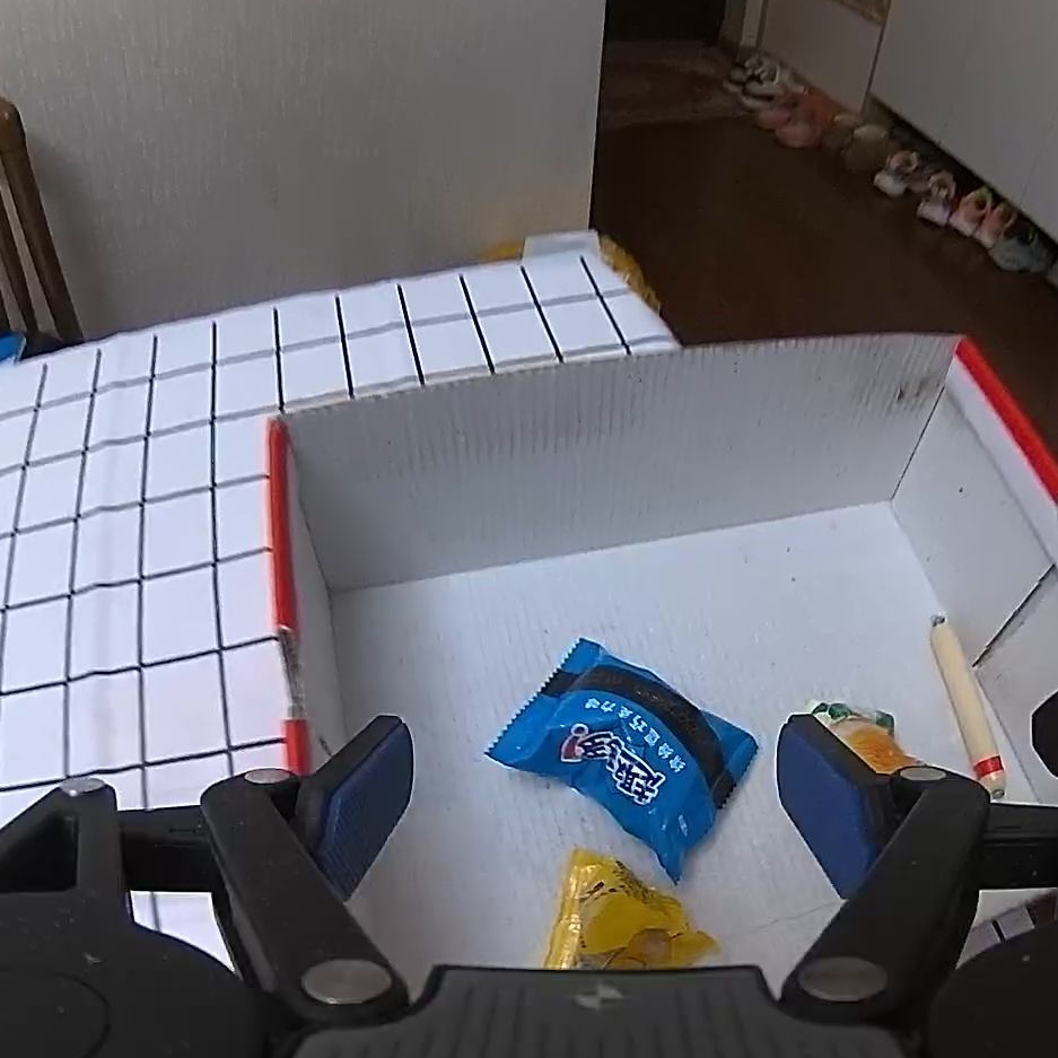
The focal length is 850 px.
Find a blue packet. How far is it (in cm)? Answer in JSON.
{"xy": [623, 769], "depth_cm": 25.4}
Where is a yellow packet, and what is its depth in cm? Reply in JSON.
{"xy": [623, 930], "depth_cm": 22.0}
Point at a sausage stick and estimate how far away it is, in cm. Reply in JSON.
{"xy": [968, 707], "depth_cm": 30.1}
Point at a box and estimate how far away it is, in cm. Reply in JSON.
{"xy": [606, 410], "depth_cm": 28.6}
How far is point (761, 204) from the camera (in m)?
1.85
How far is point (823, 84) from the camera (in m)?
2.14
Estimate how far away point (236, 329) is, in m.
0.42
